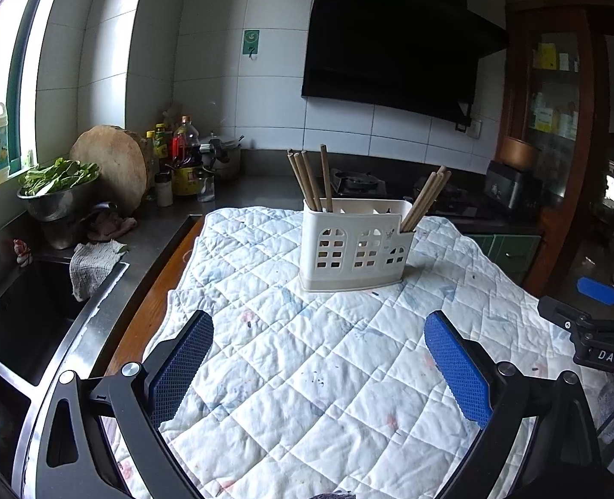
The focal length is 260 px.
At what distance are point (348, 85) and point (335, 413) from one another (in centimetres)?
116.8

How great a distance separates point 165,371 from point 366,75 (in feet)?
4.038

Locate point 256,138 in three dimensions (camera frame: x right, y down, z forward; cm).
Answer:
(-24.1, -51.4, 113.9)

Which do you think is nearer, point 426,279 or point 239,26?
point 426,279

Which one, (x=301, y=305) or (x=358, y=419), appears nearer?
(x=358, y=419)

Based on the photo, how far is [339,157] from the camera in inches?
47.22

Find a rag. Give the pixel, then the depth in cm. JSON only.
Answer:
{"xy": [94, 262], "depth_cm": 46.0}

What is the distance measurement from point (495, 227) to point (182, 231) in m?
1.131

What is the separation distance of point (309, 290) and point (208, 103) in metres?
1.055

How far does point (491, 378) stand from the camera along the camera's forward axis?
0.060 m

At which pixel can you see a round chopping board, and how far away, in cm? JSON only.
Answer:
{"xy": [111, 172], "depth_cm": 59.7}

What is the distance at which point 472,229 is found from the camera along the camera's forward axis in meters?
0.866

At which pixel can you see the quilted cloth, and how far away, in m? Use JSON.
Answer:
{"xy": [316, 369], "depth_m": 0.300}

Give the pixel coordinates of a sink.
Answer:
(21,305)

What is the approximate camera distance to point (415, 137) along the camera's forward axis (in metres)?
1.185

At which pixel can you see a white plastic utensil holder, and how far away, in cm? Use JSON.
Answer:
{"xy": [356, 245], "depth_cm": 40.5}

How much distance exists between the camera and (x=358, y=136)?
117.2 cm

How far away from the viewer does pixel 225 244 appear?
0.551 meters

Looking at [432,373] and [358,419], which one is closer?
[358,419]

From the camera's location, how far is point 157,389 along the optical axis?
0.206ft

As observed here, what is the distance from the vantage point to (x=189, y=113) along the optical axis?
104.1 centimetres

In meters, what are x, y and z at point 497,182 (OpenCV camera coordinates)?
(0.910, -0.312, 1.000)
